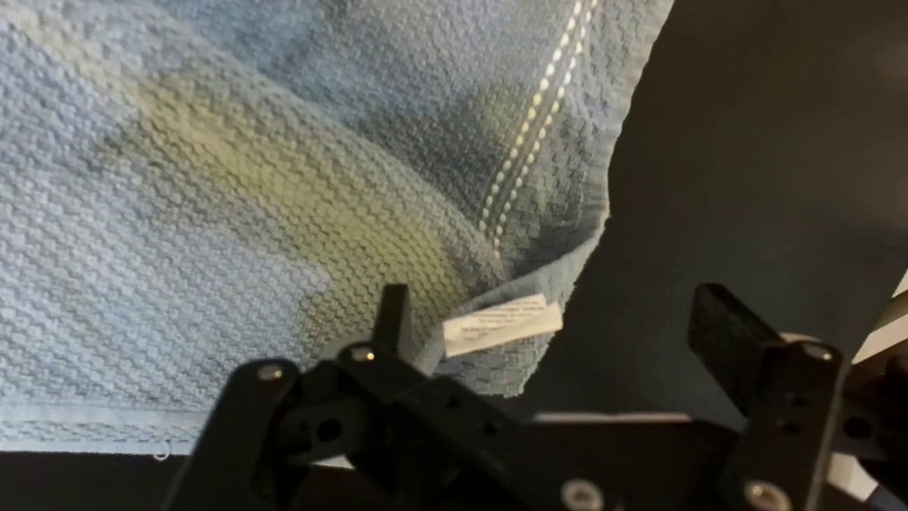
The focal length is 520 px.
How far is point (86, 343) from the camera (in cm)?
16.4
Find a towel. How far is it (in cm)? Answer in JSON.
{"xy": [275, 155], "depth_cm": 16.7}
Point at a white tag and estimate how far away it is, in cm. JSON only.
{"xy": [521, 318], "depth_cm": 21.9}
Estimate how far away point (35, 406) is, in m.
0.16
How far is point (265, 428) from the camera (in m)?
0.09
